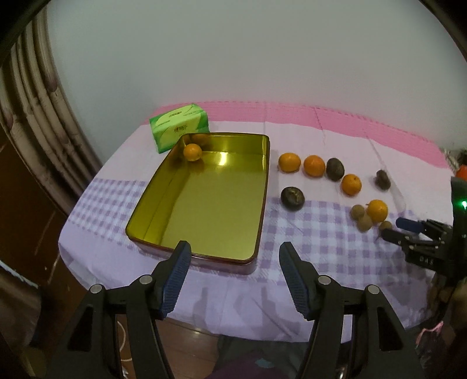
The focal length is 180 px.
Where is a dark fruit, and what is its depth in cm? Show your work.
Pixel: (292, 198)
Edge pixels: (292, 186), (292, 210)
Span in the image = 210 - 186 = 24 px
Physical span: about 3.7 cm
Depth = focal length * physical span / span in the image = 180 * 3.7 / 24 = 27.8 cm
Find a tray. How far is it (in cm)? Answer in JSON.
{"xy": [208, 203], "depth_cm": 28.8}
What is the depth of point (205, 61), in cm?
44.2
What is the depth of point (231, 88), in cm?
51.2
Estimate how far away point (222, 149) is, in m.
0.359
